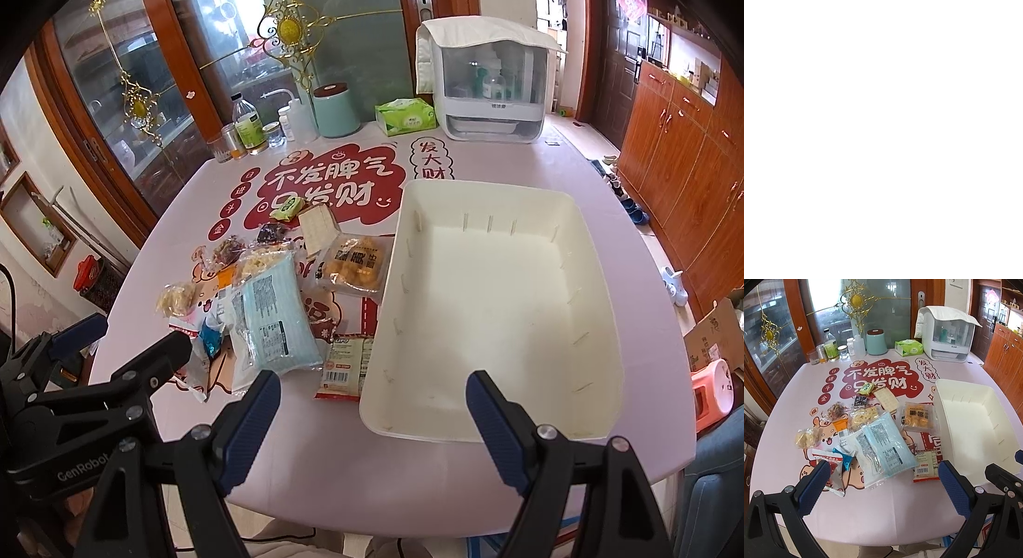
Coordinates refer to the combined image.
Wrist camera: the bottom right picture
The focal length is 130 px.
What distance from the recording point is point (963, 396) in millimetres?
383

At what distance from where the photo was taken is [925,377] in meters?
0.493

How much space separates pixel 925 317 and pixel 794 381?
734 mm

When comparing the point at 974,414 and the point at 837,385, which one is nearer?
the point at 974,414

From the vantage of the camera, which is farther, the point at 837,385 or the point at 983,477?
the point at 837,385

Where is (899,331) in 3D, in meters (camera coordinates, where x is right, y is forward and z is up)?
(0.088, 0.633, 0.502)

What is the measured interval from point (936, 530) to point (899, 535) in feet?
0.274

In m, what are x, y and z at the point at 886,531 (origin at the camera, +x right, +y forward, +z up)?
(0.006, 0.201, -0.236)

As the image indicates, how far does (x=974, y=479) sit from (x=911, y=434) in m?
0.213

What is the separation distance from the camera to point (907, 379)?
488 millimetres

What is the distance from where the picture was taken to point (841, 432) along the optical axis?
339 millimetres

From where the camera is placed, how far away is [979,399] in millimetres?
380

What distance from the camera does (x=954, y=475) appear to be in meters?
0.079

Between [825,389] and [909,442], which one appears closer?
[909,442]

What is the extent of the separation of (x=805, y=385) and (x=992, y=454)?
770 millimetres

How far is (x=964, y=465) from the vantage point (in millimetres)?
275

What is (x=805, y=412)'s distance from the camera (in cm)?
42.0
